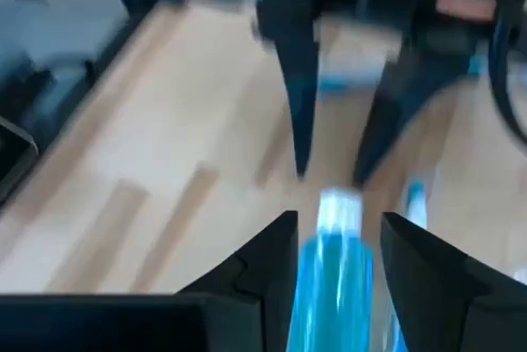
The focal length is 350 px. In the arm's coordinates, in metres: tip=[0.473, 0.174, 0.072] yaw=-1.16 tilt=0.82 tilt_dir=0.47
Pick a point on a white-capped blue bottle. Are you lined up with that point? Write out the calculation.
White-capped blue bottle: at (331, 307)
Where the gripper would land if lowered vertically: (337, 261)
Error right in the image: about -0.003 m
Error up in the image: about -0.019 m
Image right, in the arm's axes = (cos(yaw), sin(yaw)) = (cos(-1.16), sin(-1.16)) = (0.399, -0.917)
Image up, in the arm's axes = (-sin(yaw), cos(yaw)) = (0.917, 0.399)
Move = error right * image right + error up * image up = -0.003 * (0.399, -0.917) + (-0.019) * (0.917, 0.399) = (-0.019, -0.005) m
New position = tip + move = (0.473, 0.174) + (-0.019, -0.005) = (0.454, 0.169) m
Length of the move = sqrt((-0.019)^2 + (-0.005)^2) = 0.01965 m
Lined up (within 0.02 m)? 0.01965 < 0.02, so yes
